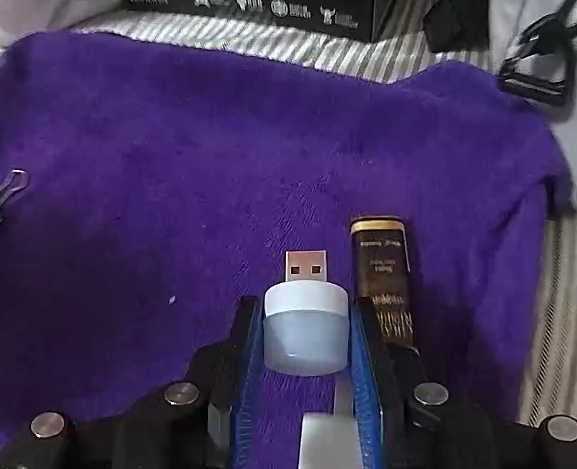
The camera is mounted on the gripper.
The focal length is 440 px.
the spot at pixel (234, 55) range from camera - 8.4 in
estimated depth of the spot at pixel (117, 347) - 6.8 in
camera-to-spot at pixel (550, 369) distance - 6.2 in
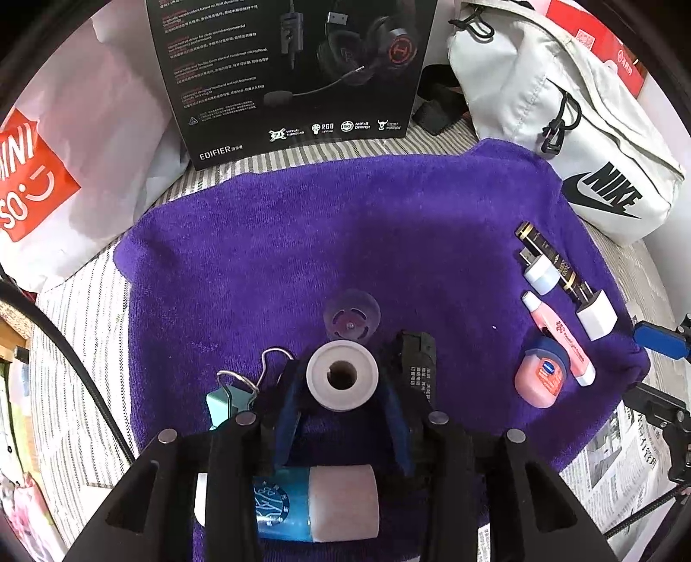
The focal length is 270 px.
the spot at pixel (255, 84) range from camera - 5.6 in
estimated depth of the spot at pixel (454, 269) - 6.2 in
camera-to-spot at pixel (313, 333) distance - 5.4 in
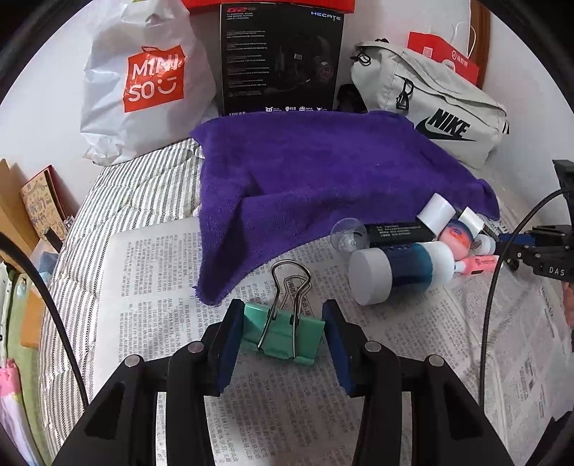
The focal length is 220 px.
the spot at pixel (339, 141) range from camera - 11.3 in
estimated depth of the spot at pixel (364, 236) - 6.4 in
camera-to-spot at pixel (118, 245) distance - 6.1 in
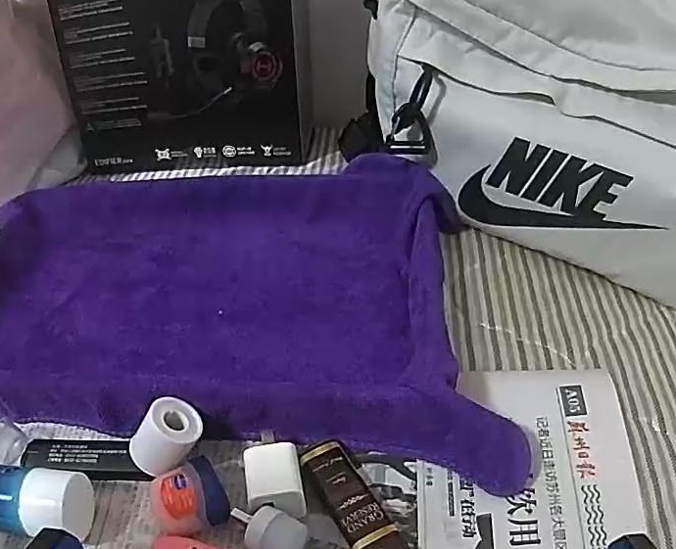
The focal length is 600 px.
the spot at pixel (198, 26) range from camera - 17.9 in
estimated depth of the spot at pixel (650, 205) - 13.5 in
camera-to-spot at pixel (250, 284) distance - 15.9 in
